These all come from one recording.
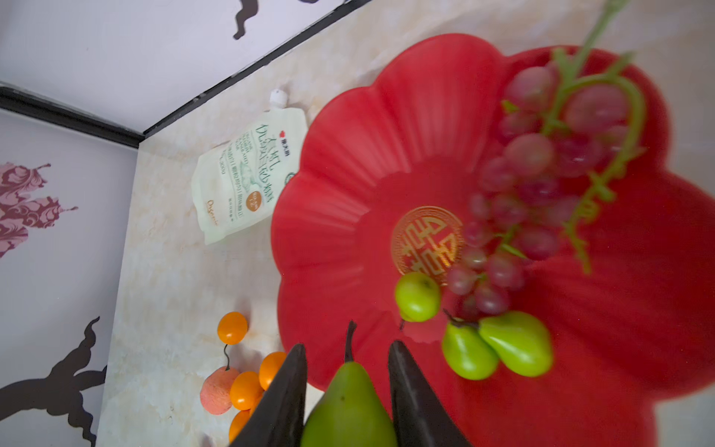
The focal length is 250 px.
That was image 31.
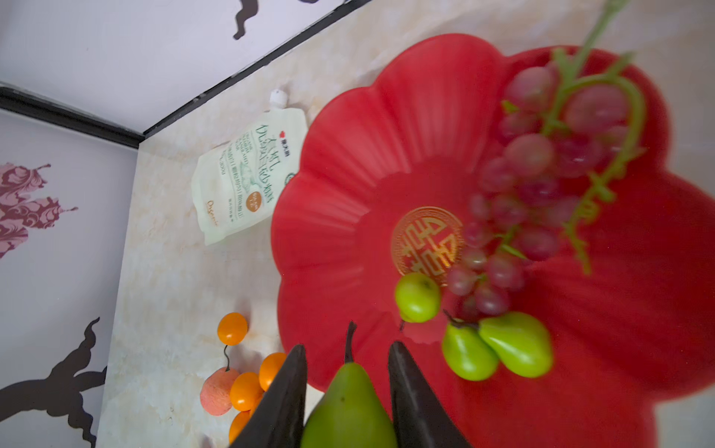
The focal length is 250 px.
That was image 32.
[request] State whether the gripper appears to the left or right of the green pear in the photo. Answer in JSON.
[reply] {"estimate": "left"}
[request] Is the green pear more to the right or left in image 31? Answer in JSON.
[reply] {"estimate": "right"}
